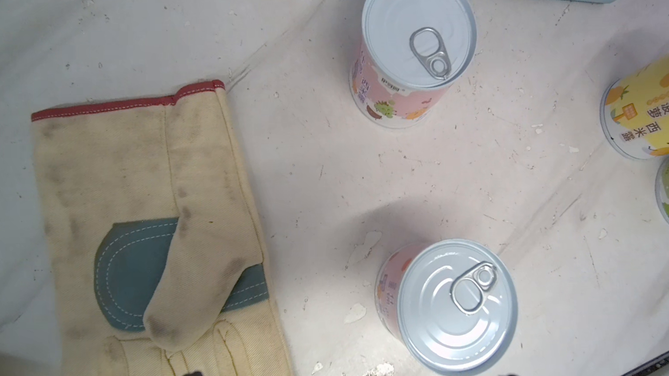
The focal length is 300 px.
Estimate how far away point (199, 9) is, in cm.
23.1
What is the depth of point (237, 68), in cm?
23.2
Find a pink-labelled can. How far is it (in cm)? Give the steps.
Location: (418, 23)
Endpoints: (362, 38), (471, 61)
Span in the image = √((471 − 362)² + (61 − 38)²) = 111 px
Real span ≈ 7.1 cm
Distance = focal length × real span / span in the image = 300 × 7.1 / 111 = 19.2 cm
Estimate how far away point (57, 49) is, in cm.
21.6
